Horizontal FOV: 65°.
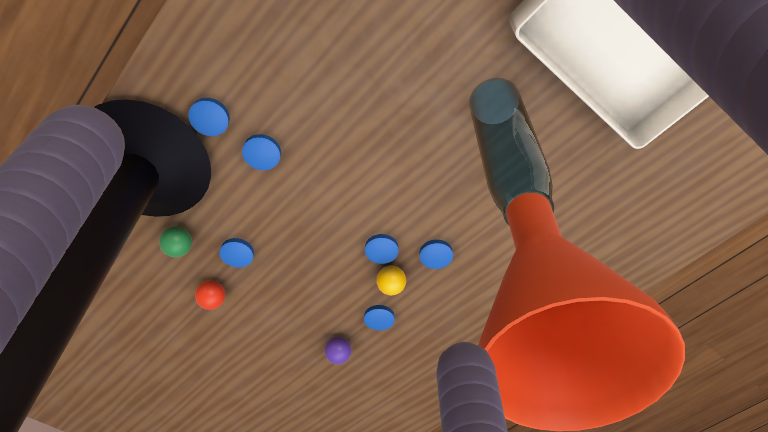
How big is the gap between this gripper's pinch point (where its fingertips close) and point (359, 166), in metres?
0.574

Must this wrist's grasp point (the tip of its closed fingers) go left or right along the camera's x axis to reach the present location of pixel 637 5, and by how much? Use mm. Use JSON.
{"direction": "right", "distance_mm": 36}

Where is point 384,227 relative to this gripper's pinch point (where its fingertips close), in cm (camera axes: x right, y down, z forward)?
(-0.1, 2.5, 62.5)

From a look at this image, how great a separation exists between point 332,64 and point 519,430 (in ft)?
6.580

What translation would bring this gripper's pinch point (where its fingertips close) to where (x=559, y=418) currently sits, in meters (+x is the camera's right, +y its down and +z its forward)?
(0.117, 0.147, 0.262)

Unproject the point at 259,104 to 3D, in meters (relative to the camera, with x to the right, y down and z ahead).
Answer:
(-0.138, -0.124, 0.665)

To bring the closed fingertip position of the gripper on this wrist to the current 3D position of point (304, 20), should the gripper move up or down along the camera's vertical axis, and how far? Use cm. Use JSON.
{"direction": "up", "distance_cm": 18.9}

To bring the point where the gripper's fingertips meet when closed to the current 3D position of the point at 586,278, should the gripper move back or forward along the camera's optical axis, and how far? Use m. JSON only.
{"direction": "forward", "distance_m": 0.203}

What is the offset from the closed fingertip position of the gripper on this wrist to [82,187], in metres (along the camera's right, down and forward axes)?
(-0.057, 0.005, -0.031)

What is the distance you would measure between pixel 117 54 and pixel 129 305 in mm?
802

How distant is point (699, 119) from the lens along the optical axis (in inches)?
26.37

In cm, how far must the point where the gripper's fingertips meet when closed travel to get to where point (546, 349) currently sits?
32.9

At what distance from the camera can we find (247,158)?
0.695 metres

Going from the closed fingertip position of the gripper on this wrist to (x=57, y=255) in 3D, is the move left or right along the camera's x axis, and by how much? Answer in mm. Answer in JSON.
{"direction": "left", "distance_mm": 57}

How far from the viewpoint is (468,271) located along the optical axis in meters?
0.809

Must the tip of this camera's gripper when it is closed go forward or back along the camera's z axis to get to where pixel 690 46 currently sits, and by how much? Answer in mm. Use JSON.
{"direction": "back", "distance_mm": 68}

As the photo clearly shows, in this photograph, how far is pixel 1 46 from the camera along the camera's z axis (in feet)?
4.611

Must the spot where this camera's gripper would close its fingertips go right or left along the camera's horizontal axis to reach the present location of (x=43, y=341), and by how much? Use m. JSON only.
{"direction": "left", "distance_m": 0.265}

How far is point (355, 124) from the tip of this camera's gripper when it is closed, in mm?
547

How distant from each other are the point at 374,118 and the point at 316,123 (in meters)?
0.066
